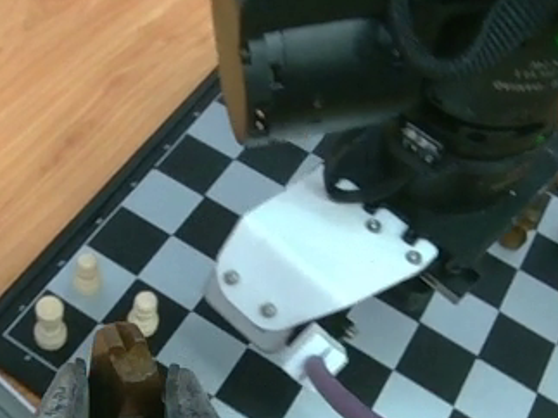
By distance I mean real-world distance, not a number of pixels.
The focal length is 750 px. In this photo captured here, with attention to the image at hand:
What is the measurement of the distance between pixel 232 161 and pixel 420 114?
0.698ft

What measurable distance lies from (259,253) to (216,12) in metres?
0.098

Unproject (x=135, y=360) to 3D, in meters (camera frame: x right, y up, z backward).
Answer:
(-0.025, -0.026, -0.127)

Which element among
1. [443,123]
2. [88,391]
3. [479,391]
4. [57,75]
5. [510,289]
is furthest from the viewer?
[57,75]

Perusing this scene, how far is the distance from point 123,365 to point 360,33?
13.8 cm

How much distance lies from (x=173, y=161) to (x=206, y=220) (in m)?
0.047

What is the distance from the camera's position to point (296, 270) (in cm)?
28.8

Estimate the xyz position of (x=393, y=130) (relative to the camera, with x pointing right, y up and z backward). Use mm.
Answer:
(40, 28, -289)

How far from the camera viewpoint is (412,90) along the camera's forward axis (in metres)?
0.244

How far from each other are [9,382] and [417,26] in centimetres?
25.6

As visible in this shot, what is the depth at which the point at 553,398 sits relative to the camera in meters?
0.426

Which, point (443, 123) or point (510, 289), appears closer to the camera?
point (443, 123)

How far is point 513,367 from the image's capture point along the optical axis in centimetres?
43.2

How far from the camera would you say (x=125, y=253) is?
412 mm

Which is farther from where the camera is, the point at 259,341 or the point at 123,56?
the point at 123,56

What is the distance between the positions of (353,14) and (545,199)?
1.065 ft

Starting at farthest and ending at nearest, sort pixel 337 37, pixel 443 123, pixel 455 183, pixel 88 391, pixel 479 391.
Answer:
pixel 479 391 → pixel 455 183 → pixel 443 123 → pixel 337 37 → pixel 88 391

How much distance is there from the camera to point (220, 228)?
0.439 metres

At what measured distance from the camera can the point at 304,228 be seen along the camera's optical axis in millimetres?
300

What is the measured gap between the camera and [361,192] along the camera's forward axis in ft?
1.019

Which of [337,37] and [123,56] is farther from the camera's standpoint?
[123,56]

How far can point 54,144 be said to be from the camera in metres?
0.474

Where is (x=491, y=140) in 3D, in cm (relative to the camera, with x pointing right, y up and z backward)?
(7.0, 2.2, -27.4)
